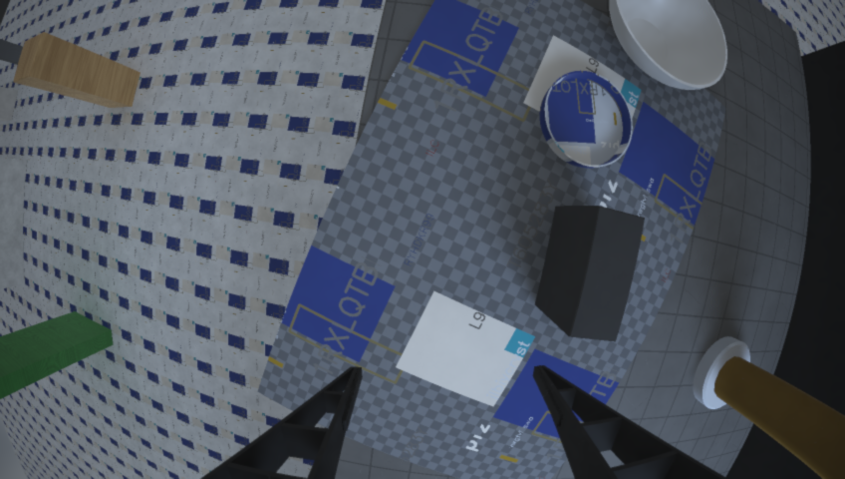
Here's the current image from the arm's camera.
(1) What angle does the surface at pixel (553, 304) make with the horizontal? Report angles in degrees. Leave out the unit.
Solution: 90
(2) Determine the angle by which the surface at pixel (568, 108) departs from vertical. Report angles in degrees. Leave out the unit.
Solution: 90
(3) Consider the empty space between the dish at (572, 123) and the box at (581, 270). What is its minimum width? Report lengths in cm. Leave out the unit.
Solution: 4
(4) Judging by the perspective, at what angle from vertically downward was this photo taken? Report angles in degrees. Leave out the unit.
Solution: 5
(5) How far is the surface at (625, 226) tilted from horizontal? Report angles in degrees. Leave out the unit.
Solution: 0
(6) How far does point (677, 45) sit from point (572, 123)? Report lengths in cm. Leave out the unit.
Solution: 17
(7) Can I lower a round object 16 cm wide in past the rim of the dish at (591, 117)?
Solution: Nope.
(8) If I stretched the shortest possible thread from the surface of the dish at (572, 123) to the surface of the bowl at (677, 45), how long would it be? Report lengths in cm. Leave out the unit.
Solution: 3
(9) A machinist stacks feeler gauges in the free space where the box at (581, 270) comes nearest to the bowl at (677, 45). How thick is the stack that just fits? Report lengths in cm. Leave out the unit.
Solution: 13
